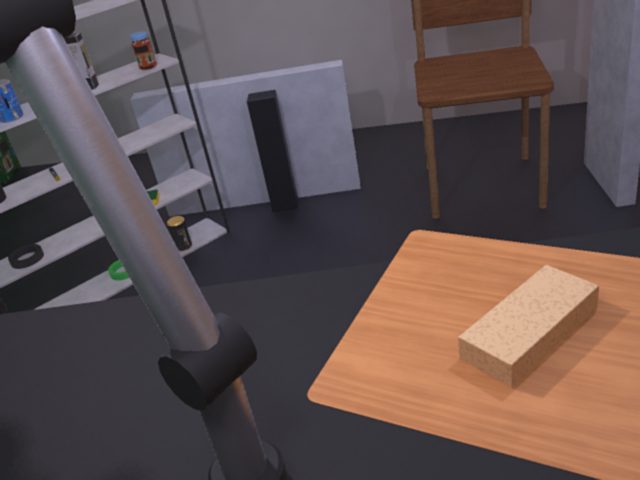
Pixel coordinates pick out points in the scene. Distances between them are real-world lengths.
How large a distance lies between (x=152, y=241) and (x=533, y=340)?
0.411 meters

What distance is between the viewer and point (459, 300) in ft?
2.680

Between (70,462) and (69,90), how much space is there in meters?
0.426

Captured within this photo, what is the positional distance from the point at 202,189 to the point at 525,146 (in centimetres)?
130.7

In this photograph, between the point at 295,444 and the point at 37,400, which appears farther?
the point at 37,400

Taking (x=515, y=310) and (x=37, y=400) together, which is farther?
(x=37, y=400)

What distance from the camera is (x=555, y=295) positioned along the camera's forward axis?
74.7 centimetres

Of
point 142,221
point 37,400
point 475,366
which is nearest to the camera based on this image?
point 142,221

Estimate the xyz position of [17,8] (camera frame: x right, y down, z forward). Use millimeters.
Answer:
(-191, -146, 425)

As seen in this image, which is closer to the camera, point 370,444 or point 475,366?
point 370,444

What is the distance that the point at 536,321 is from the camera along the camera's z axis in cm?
71.8

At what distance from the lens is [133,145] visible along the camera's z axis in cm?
229.1

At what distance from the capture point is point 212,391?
1.701 ft

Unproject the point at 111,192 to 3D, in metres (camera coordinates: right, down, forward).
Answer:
(-0.147, -0.033, 0.474)

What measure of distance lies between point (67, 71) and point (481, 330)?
1.583 feet

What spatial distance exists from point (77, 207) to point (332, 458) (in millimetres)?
2625

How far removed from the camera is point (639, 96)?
2114 mm

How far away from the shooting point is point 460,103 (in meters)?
2.205

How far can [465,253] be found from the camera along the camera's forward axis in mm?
894

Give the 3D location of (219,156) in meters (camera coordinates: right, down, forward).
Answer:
(-0.395, -0.328, 2.647)

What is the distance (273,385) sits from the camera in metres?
0.749

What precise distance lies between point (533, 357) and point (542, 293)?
0.087 meters

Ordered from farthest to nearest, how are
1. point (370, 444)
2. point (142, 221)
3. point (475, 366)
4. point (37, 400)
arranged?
point (37, 400) > point (475, 366) > point (370, 444) > point (142, 221)
